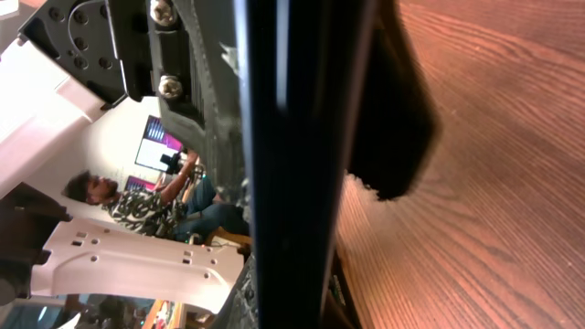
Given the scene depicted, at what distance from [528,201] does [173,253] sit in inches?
13.96

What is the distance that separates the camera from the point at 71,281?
0.289 metres

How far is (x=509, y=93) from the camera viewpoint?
1.012 feet

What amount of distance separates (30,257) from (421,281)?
0.389m

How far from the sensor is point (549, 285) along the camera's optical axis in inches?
9.04

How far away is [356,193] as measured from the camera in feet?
1.598

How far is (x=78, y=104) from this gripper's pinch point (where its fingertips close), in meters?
0.173

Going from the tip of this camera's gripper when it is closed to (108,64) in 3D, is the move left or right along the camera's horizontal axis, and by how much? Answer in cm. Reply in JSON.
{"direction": "left", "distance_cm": 10.4}

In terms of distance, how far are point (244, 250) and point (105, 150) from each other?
2.928m

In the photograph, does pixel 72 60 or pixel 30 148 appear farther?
pixel 30 148

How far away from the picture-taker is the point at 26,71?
0.172 m

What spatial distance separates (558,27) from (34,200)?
1.780ft

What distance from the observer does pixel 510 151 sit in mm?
289

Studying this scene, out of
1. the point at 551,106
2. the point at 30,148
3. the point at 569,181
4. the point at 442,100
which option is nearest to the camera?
the point at 30,148

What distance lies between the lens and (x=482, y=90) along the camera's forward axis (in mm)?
340

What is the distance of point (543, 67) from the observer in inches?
11.29

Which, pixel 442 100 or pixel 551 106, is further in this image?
pixel 442 100

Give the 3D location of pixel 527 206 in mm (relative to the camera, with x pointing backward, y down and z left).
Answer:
(-260, 39, -211)

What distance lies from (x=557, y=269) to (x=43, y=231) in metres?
0.445

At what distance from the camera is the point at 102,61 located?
16.8 cm

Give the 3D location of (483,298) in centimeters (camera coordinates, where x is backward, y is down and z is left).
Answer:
(-26.7, 12.3, -17.7)

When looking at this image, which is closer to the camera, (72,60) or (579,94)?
(72,60)

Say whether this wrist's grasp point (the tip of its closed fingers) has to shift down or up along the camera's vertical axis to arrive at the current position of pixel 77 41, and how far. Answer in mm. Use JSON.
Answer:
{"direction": "up", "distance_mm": 101}

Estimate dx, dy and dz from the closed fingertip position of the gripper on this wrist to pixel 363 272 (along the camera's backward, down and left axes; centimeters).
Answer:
(-32.1, 11.9, -10.3)

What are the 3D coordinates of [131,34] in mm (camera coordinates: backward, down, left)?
(-116, -51, 62)

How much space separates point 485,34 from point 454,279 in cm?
29.3

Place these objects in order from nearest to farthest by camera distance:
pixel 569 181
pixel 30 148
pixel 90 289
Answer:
pixel 30 148
pixel 569 181
pixel 90 289
